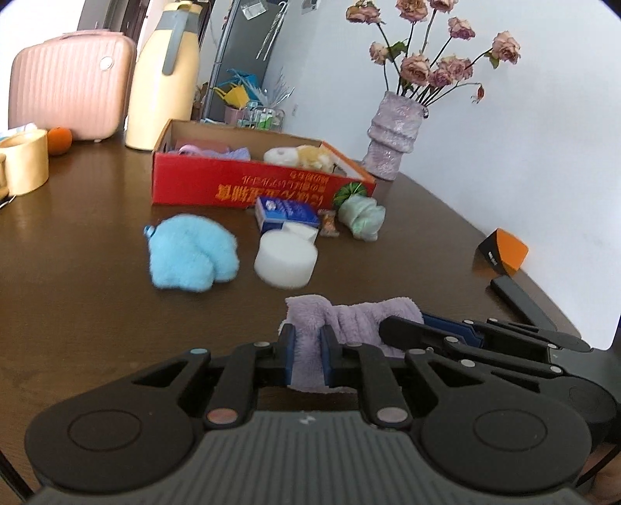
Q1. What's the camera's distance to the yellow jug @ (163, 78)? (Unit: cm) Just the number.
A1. 40.3

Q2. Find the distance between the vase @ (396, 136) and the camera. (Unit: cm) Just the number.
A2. 69.4

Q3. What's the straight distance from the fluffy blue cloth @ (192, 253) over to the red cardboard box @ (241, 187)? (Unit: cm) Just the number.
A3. 15.6

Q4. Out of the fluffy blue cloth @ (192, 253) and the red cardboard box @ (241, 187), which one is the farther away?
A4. red cardboard box

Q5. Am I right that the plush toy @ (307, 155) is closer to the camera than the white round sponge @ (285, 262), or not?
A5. No

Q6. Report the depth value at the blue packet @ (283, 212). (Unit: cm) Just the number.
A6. 35.6

